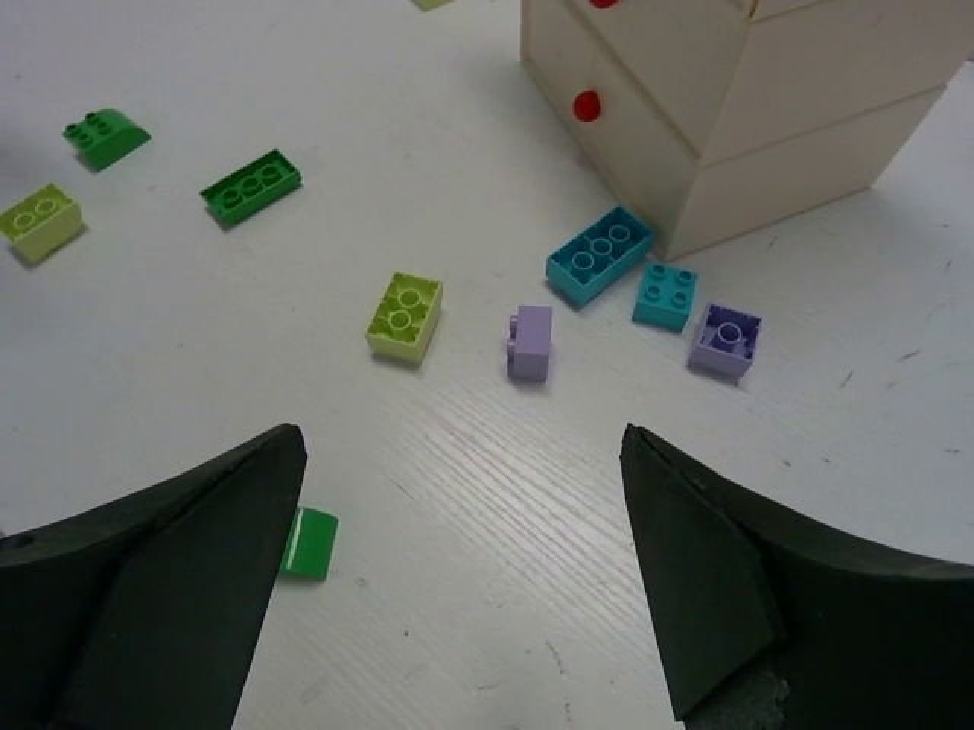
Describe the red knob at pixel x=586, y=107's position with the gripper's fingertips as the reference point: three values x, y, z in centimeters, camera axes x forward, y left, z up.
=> [24.7, -7.3, 19.5]
